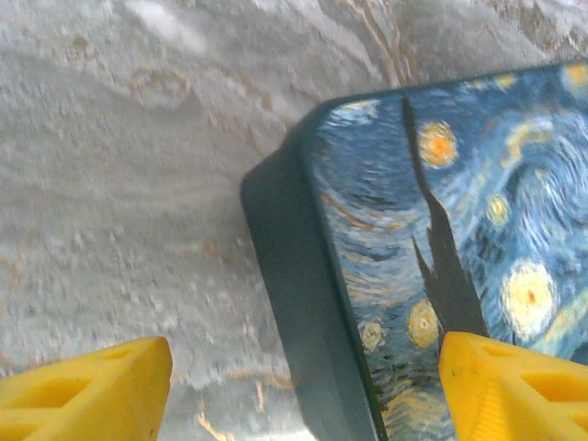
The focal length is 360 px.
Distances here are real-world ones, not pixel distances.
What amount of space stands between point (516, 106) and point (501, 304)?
0.196 feet

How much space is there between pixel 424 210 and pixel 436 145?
0.018 meters

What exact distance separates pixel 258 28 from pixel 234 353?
14.1 cm

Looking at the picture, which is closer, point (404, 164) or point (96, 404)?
point (96, 404)

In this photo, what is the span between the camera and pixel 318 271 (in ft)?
0.307

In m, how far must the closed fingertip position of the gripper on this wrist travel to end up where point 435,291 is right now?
0.038

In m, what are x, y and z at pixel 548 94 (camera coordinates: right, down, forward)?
(0.079, -0.040, 0.113)

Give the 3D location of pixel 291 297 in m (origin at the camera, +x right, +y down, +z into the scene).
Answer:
(-0.002, 0.026, 0.124)

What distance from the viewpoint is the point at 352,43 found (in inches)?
6.99

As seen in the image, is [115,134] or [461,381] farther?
[115,134]

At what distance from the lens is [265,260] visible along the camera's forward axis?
0.143 metres

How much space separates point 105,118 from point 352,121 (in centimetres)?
9.9

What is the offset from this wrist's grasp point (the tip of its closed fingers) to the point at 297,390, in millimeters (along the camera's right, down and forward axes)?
(-2, 38, 61)

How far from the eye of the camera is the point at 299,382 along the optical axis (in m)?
0.145

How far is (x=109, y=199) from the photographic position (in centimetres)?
13.4

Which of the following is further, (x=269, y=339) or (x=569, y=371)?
(x=269, y=339)

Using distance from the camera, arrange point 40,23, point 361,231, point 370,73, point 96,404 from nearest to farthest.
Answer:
point 96,404 → point 361,231 → point 40,23 → point 370,73

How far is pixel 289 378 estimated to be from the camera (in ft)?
0.510

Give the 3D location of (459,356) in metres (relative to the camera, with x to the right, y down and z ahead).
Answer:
(0.037, 0.031, 0.083)

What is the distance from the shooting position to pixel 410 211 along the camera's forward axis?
93 millimetres

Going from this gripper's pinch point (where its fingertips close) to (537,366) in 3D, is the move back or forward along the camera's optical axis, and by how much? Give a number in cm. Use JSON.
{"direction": "back", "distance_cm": 2.2}

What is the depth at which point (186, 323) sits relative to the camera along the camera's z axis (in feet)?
0.463

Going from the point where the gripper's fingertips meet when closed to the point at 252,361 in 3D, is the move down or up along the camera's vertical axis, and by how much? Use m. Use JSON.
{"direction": "down", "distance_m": 0.024}

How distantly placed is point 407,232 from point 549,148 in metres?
0.061

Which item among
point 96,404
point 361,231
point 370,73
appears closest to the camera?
point 96,404

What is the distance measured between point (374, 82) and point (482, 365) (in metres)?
0.146

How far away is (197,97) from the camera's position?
14.8cm
